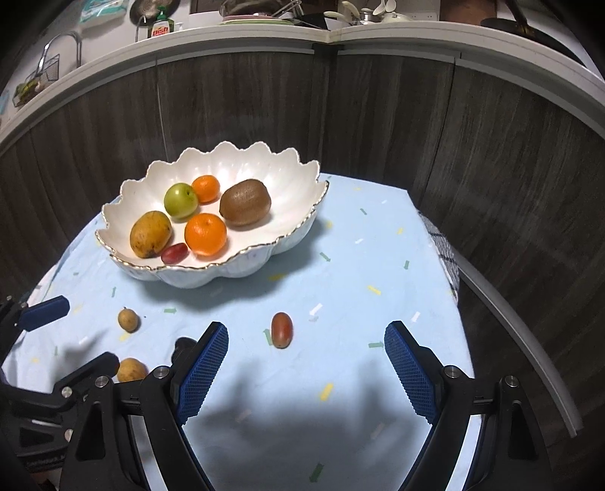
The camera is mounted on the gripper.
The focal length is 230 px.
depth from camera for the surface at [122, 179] about 43.3 cm
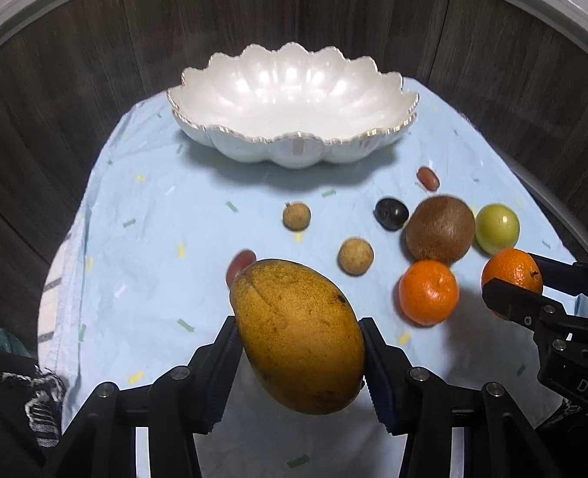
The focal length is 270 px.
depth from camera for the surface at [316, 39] about 56.2 cm
